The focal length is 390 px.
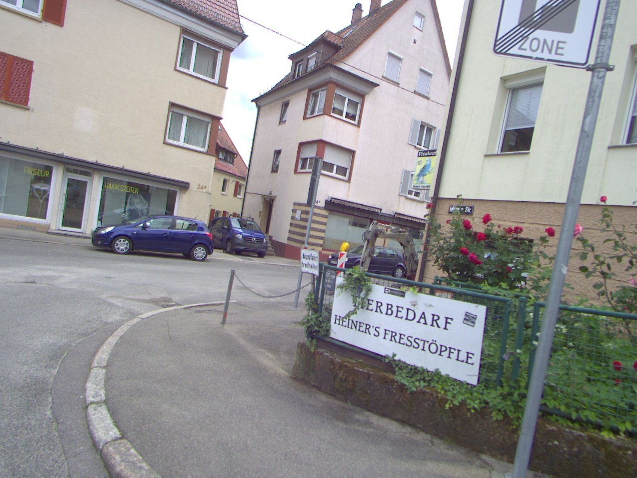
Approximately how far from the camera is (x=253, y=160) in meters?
27.6

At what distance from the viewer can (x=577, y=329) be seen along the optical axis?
3.44 m

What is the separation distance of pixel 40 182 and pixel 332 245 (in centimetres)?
1339

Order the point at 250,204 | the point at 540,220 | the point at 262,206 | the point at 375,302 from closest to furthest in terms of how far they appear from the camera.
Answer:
1. the point at 375,302
2. the point at 540,220
3. the point at 262,206
4. the point at 250,204

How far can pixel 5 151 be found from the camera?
1340cm

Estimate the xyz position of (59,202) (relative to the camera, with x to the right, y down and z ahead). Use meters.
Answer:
(-9.75, -1.33, 14.68)

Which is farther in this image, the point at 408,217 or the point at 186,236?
the point at 408,217

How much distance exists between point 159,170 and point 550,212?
567 inches

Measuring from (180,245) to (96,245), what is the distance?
2564 millimetres

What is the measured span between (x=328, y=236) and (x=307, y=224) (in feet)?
5.18

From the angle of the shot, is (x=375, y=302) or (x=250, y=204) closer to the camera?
(x=375, y=302)

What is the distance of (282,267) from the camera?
17.4 meters

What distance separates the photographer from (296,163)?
2199 cm

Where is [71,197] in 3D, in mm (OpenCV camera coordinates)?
(-11563, -1863, 18263)

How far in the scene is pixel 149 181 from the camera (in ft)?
52.1

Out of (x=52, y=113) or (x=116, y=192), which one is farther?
(x=116, y=192)

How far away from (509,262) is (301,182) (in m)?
16.6

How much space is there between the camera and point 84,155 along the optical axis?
48.7ft

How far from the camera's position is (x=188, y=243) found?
13.7 m

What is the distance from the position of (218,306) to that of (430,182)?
5467 mm

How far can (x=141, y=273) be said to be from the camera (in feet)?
32.7

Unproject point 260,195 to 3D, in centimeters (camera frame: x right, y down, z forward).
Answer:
(-339, -245, 2304)

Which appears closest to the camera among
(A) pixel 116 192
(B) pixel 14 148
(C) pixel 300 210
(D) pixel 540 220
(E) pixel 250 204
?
(D) pixel 540 220
